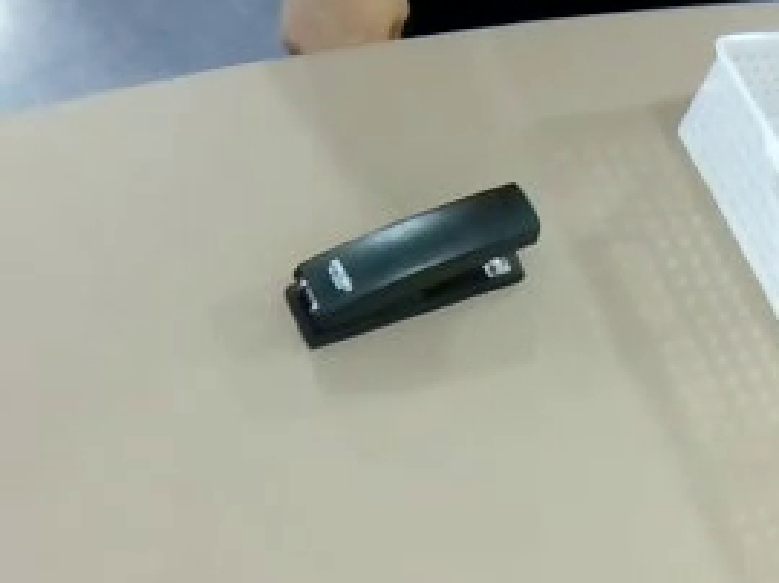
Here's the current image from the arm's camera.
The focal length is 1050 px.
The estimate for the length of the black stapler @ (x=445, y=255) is twelve centimetres.
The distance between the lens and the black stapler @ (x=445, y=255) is forty-six centimetres.
